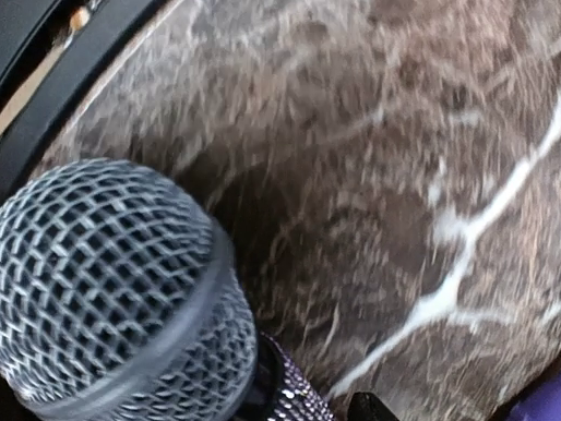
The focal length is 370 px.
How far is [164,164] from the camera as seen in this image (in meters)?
0.082

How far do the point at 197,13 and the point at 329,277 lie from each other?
73mm

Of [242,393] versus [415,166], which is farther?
[415,166]

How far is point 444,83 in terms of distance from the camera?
8.4 cm

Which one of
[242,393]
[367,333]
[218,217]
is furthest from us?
[367,333]

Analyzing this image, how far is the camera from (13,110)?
0.072m

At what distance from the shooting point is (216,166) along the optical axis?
84 millimetres

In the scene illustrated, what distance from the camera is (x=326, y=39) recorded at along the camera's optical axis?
0.253ft

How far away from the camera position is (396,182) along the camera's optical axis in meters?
0.092

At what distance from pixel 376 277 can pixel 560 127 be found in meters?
0.077

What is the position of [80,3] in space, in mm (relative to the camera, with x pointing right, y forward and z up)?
(-44, 67, 47)

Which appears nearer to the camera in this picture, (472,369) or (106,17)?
(106,17)

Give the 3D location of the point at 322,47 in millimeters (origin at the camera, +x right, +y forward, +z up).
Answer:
(10, 78, 36)

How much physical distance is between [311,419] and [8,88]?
10.7 centimetres

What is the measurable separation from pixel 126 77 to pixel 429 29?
0.234ft

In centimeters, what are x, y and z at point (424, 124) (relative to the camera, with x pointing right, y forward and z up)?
(3.6, 8.8, 2.1)

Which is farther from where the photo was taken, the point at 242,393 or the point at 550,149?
the point at 550,149

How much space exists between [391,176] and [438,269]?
3.5 cm

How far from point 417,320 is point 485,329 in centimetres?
3.4

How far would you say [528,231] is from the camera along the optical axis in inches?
4.18

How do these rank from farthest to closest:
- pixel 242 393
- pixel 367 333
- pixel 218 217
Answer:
pixel 367 333, pixel 218 217, pixel 242 393

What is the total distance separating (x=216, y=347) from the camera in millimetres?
59

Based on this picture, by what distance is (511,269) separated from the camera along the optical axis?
111 millimetres
